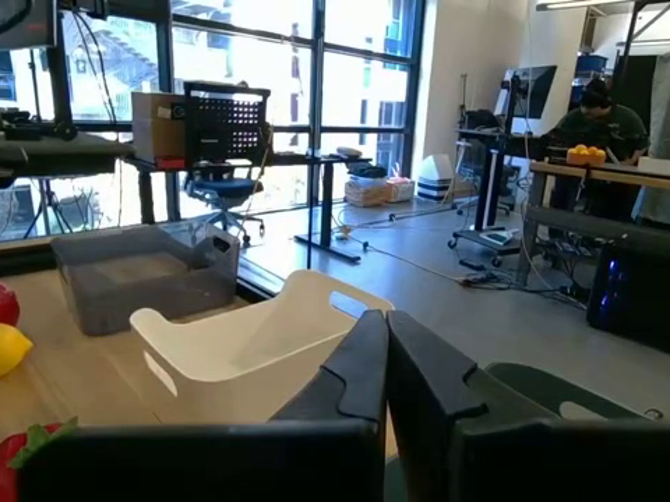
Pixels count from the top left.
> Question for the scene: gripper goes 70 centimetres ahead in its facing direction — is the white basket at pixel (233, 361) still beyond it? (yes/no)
no
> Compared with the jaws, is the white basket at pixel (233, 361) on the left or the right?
left
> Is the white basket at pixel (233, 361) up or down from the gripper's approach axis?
down
